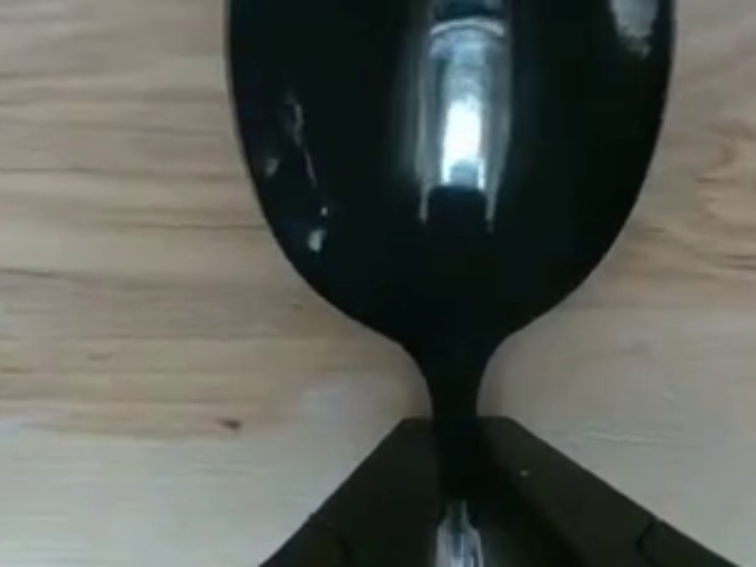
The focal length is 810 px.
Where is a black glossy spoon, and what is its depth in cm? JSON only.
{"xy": [449, 63], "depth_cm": 8.7}
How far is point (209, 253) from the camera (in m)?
0.10
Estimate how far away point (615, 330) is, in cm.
10.4
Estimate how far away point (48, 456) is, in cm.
11.5
